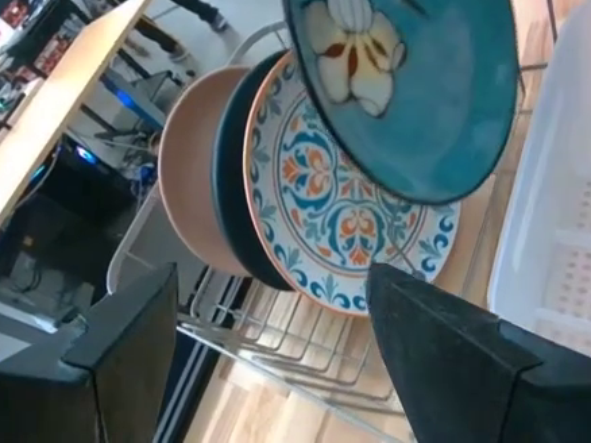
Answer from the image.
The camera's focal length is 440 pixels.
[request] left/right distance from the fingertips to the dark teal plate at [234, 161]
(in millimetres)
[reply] left: 11 mm
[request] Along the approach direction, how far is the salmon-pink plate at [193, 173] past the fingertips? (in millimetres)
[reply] 259 mm
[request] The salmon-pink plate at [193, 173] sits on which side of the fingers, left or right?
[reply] left
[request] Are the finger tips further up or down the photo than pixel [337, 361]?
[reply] up
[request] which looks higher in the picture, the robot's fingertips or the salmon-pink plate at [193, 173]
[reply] the salmon-pink plate at [193, 173]
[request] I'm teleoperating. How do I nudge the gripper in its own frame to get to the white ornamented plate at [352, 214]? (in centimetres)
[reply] right: 7.6 cm; down: 6.1 cm; forward: 20.2 cm
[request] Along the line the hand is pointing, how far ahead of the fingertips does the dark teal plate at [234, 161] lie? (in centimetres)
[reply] 19.0 cm
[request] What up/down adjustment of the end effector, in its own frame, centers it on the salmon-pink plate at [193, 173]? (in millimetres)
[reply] down: 46 mm
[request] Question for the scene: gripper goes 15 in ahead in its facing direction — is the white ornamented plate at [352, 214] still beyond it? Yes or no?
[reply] no
